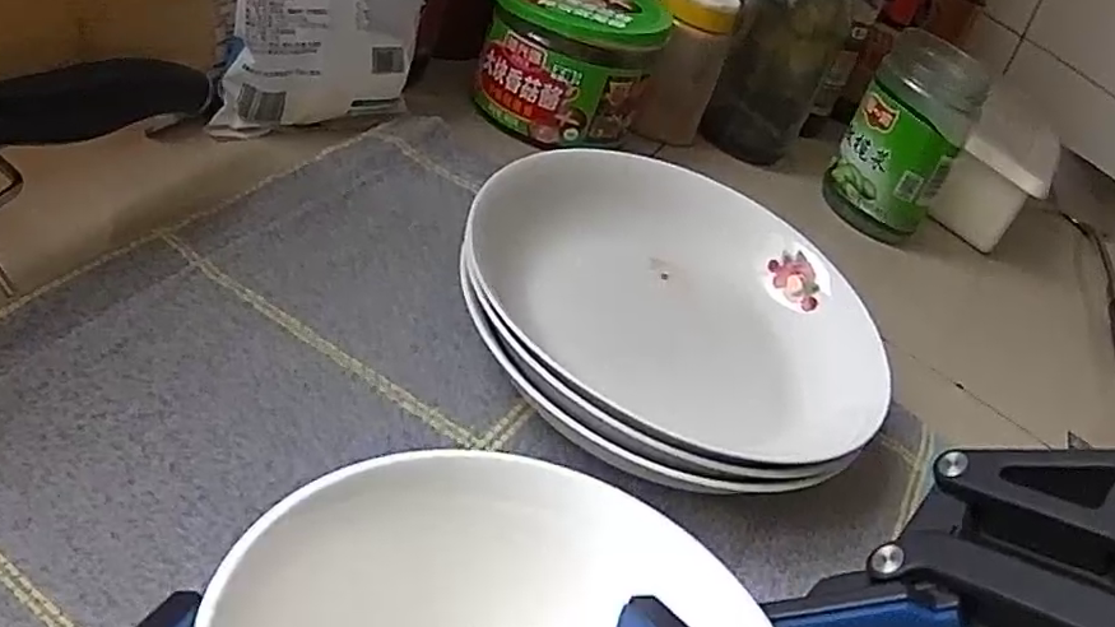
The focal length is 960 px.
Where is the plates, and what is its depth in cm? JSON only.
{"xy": [676, 323], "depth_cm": 38.4}
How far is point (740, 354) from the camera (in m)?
0.38
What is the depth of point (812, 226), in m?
0.53
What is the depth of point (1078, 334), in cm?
53.8
